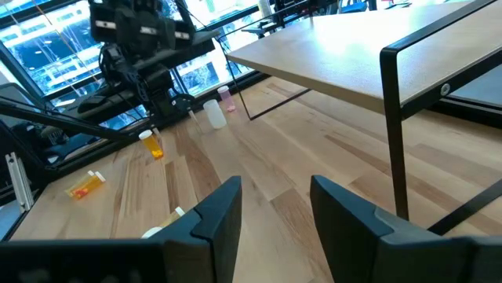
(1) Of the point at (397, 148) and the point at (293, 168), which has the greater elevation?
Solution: point at (397, 148)
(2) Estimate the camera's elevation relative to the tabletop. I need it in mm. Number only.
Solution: 233
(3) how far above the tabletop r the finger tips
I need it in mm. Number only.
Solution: 161
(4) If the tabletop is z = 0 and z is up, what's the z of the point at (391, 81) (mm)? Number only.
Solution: 165
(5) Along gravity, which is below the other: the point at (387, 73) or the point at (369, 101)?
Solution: point at (369, 101)
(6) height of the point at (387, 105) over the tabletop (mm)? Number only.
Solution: 150
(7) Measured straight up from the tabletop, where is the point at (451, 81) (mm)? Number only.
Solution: 142
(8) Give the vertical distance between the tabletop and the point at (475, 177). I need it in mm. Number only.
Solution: 0
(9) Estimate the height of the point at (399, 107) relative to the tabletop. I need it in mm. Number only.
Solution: 147
